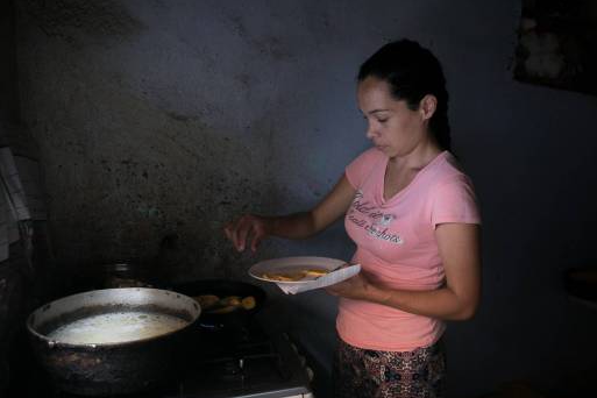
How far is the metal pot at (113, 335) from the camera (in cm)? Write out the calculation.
Endpoints: (26, 327), (200, 314)
Actual size ≈ 36.2 cm
Size in the image = sqrt((200 - 26)^2 + (327 - 314)^2) = 174 px
Focal length ≈ 530 px
Distance = focal length * actual size / size in the image = 530 * 36.2 / 174 = 110.3 cm
